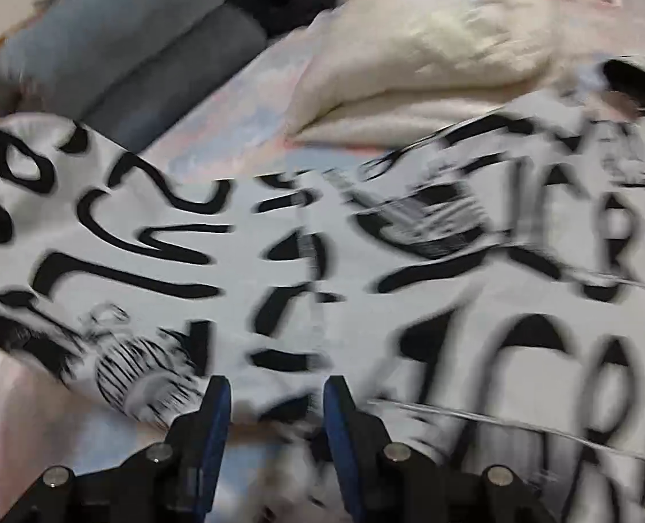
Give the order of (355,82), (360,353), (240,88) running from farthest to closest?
1. (240,88)
2. (355,82)
3. (360,353)

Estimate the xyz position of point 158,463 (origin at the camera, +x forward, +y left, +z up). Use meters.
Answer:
(0.062, 0.035, -0.045)

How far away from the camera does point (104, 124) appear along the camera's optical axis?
1.719 feet

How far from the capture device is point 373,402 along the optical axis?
15.1cm

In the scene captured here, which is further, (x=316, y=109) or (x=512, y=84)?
(x=316, y=109)

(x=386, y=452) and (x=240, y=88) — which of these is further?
(x=240, y=88)

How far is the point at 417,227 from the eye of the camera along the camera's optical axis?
0.23m

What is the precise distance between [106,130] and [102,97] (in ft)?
0.22

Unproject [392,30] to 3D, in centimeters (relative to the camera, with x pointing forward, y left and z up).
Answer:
(24.9, -6.5, 19.7)

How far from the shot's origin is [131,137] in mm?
565

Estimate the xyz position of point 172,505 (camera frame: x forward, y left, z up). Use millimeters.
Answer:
(55, 30, -50)

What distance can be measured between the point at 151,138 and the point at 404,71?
1.722 ft

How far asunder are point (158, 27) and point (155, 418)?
0.68 metres

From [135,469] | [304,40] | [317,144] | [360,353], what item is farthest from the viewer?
[304,40]

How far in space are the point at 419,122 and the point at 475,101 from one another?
0.179ft

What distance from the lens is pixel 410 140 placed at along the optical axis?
293 mm

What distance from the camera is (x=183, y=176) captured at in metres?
0.42

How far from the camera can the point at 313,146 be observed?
0.36 meters

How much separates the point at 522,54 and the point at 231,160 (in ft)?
1.09

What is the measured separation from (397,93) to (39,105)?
1.914 ft

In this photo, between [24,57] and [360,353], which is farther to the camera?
[24,57]

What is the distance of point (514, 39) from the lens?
22.2 cm

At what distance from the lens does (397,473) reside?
65mm
